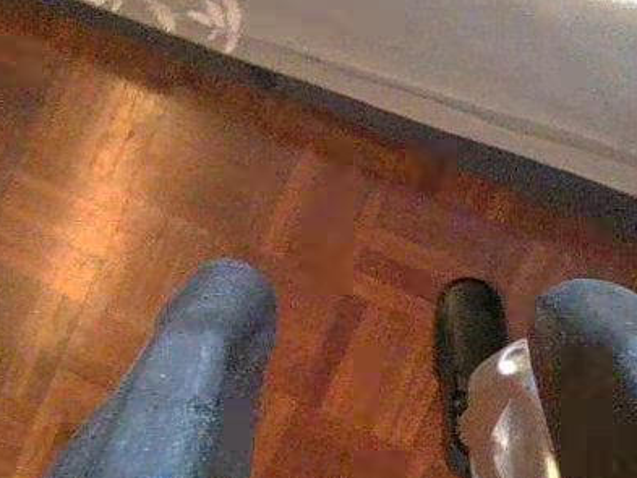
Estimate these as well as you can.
Q: Tell me: pixel (290, 72) or the parquet floor at (29, 204), which is nearer the camera? Tell me briefly.
A: Pixel (290, 72) is nearer the lens.
Q: what depth is pixel (346, 85) at
Use cm. Tell me briefly.
A: It's 45.3 cm away.
Q: Checking: how far is pixel (571, 381) from my camera right now (cm)? Tell me briefly.
A: Roughly 8.9 cm from the viewpoint.
Q: In this image, which is closer: pixel (615, 67) or pixel (135, 73)? Tell me briefly.
A: Pixel (615, 67), it seems.
Q: How far back from the lens is pixel (88, 112) (cm)? Tell me briefly.
A: The depth is 74.9 cm.
Q: Please report the distance between the lens and pixel (590, 75). Use cm. Tell me briefly.
A: 32.0 cm or so.
